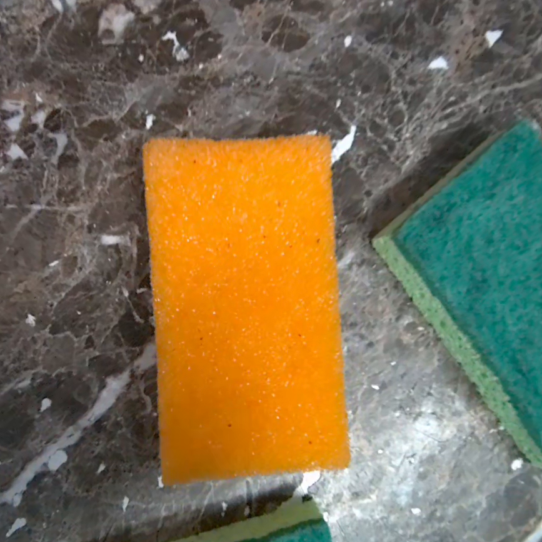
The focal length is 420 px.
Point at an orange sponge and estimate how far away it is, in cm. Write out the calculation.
Position in the image: (239, 199)
Edges: (154, 312), (337, 301)
Apparent size = √((337 - 154)² + (312 - 301)²) = 183 px
True size ≈ 6.8 cm
Distance = focal length × true size / apparent size = 420 × 6.8 / 183 = 15.6 cm
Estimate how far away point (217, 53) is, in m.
0.175
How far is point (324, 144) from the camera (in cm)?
15.8
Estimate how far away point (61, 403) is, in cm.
16.6
